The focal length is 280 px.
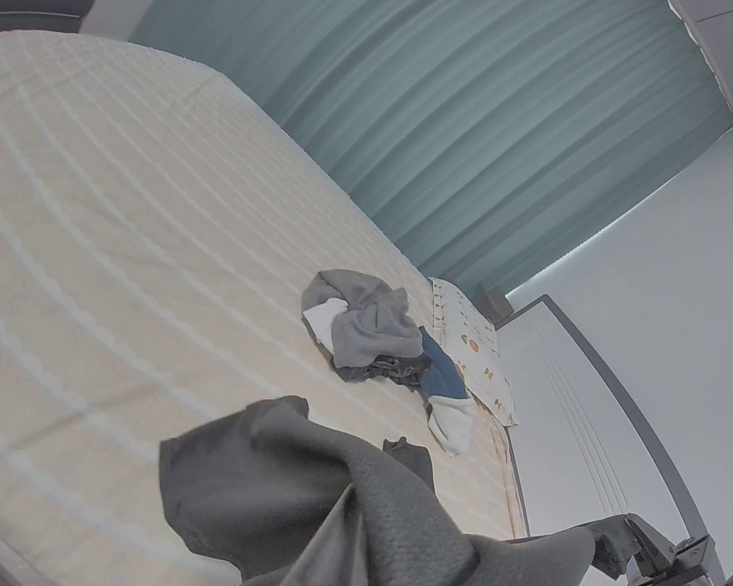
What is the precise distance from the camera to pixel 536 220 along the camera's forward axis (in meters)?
1.515

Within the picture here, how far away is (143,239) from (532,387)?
3.988 ft

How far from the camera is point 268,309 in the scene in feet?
1.499

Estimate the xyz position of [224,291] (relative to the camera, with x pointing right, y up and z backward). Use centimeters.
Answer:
(-21.5, 0.7, -40.8)

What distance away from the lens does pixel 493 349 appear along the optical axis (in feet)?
3.878

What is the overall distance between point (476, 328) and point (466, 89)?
1254 millimetres

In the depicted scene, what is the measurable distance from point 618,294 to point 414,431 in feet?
3.715

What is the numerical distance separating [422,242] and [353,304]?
1.234m

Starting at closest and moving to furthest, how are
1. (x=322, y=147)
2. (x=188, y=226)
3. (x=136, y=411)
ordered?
(x=136, y=411)
(x=188, y=226)
(x=322, y=147)

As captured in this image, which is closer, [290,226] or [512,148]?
[290,226]

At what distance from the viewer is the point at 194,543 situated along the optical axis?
0.537 feet

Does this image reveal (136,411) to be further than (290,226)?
No

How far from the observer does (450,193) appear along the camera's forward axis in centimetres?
154.7

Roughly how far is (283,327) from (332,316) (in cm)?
9.0

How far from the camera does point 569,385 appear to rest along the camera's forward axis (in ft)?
2.720

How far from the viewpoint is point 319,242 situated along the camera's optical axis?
76.8cm

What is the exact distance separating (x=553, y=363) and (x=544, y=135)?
1.225 meters

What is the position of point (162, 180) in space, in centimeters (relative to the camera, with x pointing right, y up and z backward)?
(-36.8, 21.4, -44.6)

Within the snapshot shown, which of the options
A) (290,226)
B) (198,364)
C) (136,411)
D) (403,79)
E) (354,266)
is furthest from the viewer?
(403,79)

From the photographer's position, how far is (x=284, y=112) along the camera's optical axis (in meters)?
1.517

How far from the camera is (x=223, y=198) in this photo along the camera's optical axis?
556 mm

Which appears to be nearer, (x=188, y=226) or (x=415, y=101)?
(x=188, y=226)

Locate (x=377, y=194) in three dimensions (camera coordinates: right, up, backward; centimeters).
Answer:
(5.9, 56.9, -161.9)
